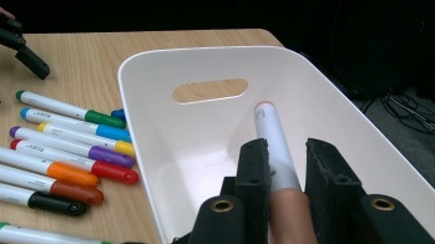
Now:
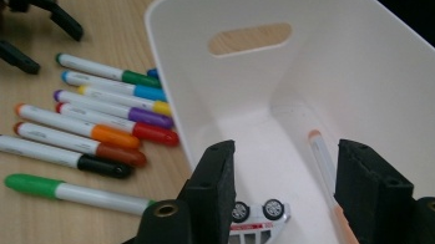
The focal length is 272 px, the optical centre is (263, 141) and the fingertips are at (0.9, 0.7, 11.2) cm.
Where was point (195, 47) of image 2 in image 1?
[161, 96]
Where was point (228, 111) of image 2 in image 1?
[188, 152]
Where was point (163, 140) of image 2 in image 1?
[123, 178]
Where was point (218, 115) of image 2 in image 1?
[178, 155]
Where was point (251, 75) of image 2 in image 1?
[210, 121]
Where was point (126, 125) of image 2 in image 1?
[86, 163]
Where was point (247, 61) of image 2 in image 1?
[207, 110]
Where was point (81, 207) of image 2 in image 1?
out of view
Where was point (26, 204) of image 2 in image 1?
out of view
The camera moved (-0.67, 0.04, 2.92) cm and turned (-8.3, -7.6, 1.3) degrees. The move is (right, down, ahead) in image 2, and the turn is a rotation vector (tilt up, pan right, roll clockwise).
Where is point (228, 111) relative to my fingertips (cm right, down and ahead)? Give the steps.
In image 1: (188, 152)
Lens distortion: small
Corrected for the turn = (188, 152) rotated by (8.3, 7.6, -1.3) degrees = (225, 114)
Shift in x = 225 - 228 = -3 px, too small to triangulate
Estimated depth ≈ 30.4 cm
Right of the camera = (x - centre x) × depth / focal length = (228 - 263) × 30.4 / 272 = -3.9 cm
Down from the camera = (y - centre y) × depth / focal length = (111 - 141) × 30.4 / 272 = -3.4 cm
From the fingertips = (right, down, depth) - fingertips = (-3.9, -3.4, 30.4) - (0.9, 0.7, 11.2) = (-4.8, -4.1, 19.2) cm
Between the fingers? no
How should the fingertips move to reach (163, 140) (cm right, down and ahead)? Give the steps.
In image 1: (123, 178)
Lens distortion: small
Corrected for the turn = (123, 178) rotated by (8.3, 7.6, -1.3) degrees = (167, 140)
Shift in x = 167 - 163 = 4 px, too small to triangulate
Estimated depth ≈ 27.9 cm
Right of the camera = (x - centre x) × depth / focal length = (163 - 263) × 27.9 / 272 = -10.3 cm
Down from the camera = (y - centre y) × depth / focal length = (140 - 141) × 27.9 / 272 = -0.1 cm
From the fingertips = (right, down, depth) - fingertips = (-10.3, -0.1, 27.9) - (0.9, 0.7, 11.2) = (-11.2, -0.8, 16.7) cm
Between the fingers? no
